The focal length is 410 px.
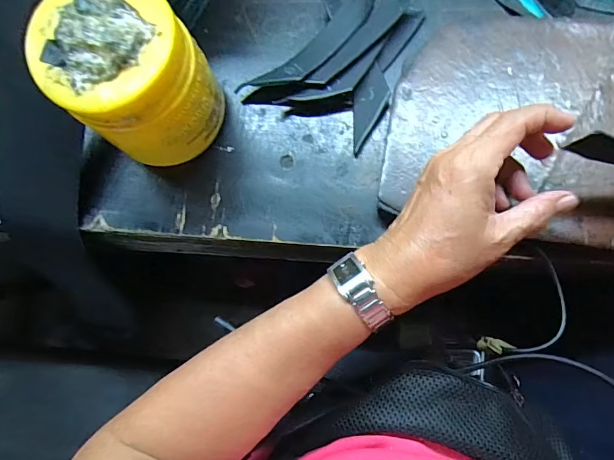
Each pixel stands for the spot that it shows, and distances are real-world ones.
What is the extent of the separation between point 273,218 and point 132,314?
0.93 metres

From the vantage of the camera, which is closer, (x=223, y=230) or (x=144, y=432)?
(x=144, y=432)

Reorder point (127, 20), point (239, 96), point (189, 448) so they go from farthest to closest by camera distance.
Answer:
point (239, 96)
point (127, 20)
point (189, 448)

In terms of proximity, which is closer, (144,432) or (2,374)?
(144,432)

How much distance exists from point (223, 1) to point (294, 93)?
112 mm

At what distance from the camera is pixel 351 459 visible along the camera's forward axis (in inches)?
10.41

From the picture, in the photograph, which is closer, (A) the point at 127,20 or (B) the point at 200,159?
(A) the point at 127,20

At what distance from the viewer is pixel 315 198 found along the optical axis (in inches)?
13.15

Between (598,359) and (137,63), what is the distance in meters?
0.49

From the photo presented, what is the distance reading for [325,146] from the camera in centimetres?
34.3

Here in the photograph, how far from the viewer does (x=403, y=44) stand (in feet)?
1.15

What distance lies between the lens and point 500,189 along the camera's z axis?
27.6cm

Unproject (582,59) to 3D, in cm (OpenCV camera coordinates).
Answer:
(21.0, -12.9, 30.4)

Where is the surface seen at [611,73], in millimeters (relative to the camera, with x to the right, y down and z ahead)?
(230, -118, 298)

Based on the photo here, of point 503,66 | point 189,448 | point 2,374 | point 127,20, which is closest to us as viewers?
point 189,448

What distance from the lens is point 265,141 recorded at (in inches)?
13.76

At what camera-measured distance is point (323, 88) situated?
0.34 meters

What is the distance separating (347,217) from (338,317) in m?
0.10

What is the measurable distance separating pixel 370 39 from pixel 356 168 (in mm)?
102

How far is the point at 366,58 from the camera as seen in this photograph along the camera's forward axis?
34.0cm

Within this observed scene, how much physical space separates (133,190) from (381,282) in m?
0.23

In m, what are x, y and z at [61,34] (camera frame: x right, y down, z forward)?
(-0.143, -0.114, 0.277)

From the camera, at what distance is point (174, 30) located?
10.90 inches
